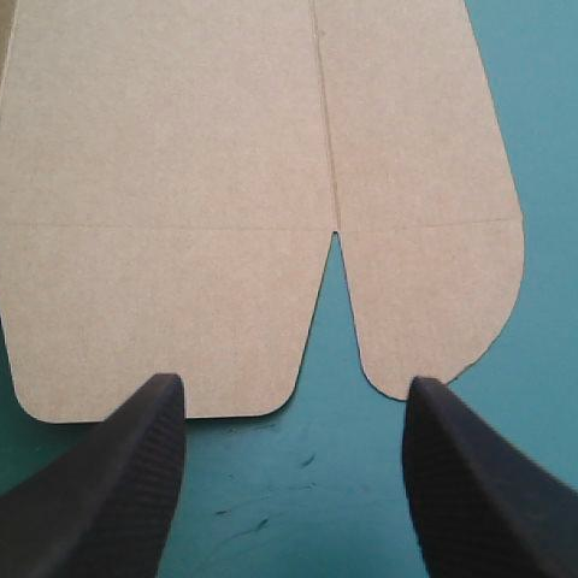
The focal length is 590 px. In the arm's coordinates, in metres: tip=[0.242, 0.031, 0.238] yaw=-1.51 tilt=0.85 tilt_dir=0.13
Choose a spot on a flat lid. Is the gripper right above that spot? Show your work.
Flat lid: pixel (158, 302)
Going straight down, the gripper lands at: (311, 502)
Offset right in the image ≈ -0.075 m
Offset up in the image ≈ 0.089 m
Image right, in the arm's axes = (cos(yaw), sin(yaw)) = (cos(-1.51), sin(-1.51)) = (0.061, -0.998)
Image up, in the arm's axes = (-sin(yaw), cos(yaw)) = (0.998, 0.061)
Move = offset right × image right + offset up × image up = -0.075 × (0.061, -0.998) + 0.089 × (0.998, 0.061) = (0.084, 0.080) m
New position = tip + move = (0.242, 0.031) + (0.084, 0.080) = (0.326, 0.111) m
Distance to move = √(0.084² + 0.080²) = 0.116 m
Lined up (within 0.02 m)? 0.116 ≥ 0.02, so no
